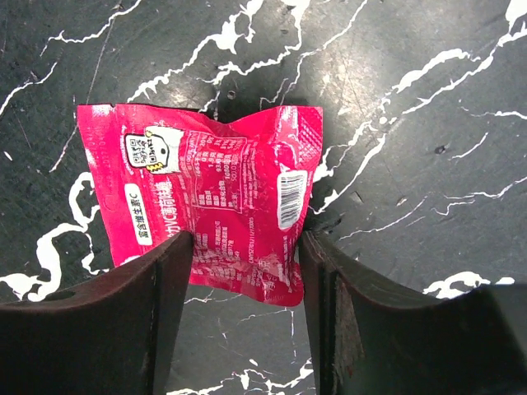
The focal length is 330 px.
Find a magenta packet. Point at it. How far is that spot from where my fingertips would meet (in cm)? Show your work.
Where the fingertips would meet: pixel (246, 237), depth: about 14.9 cm
Magenta packet: pixel (214, 185), depth: about 12.6 cm
Ahead = object depth - fingertip depth = 12.6 - 14.9 = -2.3 cm
Right of the fingertips: about -1.1 cm
Down from the fingertips: about -2.3 cm
Straight-line distance = sqrt(ahead^2 + right^2 + down^2) = sqrt((-2.3)^2 + (-1.1)^2 + (-2.3)^2) = 3.4 cm
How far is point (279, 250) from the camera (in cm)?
13.2
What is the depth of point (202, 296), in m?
0.169
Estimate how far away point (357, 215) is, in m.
0.147
